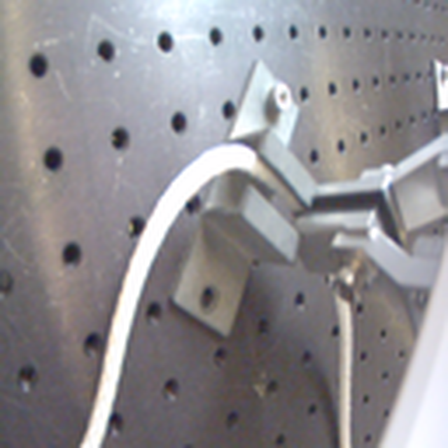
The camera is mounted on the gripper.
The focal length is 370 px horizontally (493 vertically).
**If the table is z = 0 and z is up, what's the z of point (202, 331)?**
Its height is 0.0 centimeters.

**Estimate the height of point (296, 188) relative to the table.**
It's 2.8 centimeters up.

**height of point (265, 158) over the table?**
Its height is 2.7 centimeters.

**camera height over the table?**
The camera is at 12.2 centimeters.

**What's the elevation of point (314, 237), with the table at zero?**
Its height is 3.8 centimeters.

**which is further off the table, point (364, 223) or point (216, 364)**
Point (364, 223) is higher.

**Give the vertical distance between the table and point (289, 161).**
It's 2.8 centimeters up.

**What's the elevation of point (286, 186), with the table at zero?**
It's 2.5 centimeters up.

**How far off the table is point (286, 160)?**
It's 2.8 centimeters up.

